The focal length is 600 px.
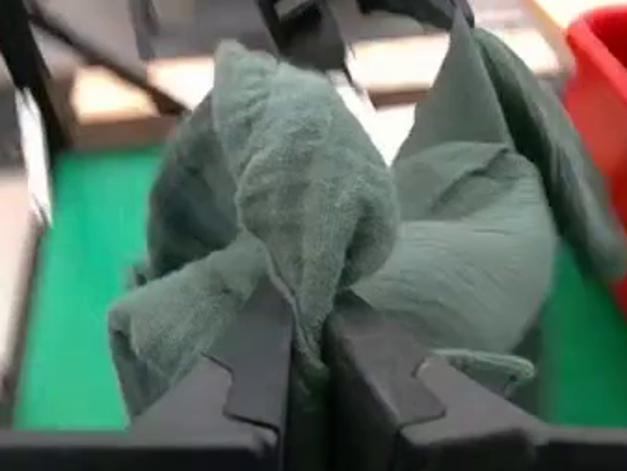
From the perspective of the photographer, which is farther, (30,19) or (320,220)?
(30,19)

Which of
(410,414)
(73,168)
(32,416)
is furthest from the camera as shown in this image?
(73,168)

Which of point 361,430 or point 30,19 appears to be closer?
point 361,430

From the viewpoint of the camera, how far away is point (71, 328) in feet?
2.086

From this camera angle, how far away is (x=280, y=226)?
102 mm

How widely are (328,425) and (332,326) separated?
0.016 m

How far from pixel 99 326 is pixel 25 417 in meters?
0.119

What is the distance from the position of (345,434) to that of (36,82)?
28.38 inches

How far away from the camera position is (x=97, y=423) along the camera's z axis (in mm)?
566

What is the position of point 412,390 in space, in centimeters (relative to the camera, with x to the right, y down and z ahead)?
(1.0, 1.7, 6.8)

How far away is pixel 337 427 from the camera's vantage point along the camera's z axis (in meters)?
0.087

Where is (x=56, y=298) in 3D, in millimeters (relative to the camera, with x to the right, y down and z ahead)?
(-295, 73, 661)

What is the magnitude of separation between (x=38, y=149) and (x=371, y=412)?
747mm

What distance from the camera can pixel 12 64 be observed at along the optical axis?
66.0 cm

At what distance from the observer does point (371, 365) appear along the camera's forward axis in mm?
74

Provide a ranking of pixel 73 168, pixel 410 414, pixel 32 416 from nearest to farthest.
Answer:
pixel 410 414, pixel 32 416, pixel 73 168

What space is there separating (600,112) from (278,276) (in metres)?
0.612

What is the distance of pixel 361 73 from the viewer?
2.985 feet

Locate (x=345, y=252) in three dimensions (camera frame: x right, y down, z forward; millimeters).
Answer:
(5, 3, 100)

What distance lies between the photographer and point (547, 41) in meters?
0.986

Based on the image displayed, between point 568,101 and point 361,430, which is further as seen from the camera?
point 568,101

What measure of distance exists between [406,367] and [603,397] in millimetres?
606

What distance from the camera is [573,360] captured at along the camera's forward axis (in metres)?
0.632
